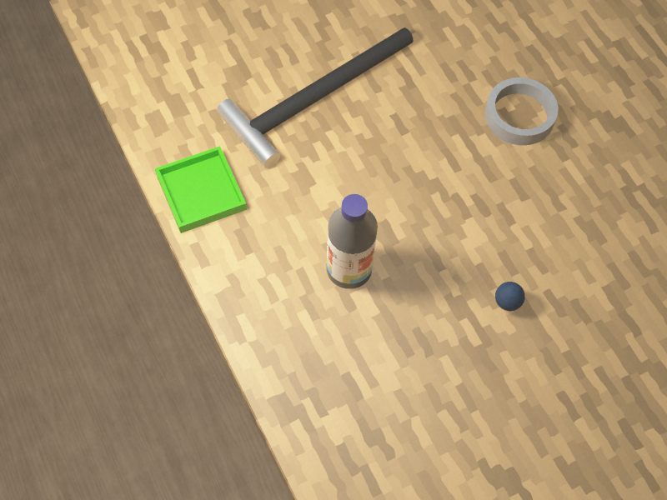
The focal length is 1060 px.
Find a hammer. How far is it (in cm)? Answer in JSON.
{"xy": [305, 97], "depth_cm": 144.6}
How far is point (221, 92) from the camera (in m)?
1.48
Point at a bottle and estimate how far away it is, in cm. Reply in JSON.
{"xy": [351, 242], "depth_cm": 123.7}
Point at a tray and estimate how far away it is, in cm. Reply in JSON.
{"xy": [200, 189], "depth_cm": 139.9}
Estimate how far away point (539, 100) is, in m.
1.48
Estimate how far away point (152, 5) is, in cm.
154.4
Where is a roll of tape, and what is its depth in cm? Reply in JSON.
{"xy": [528, 90], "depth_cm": 147.6}
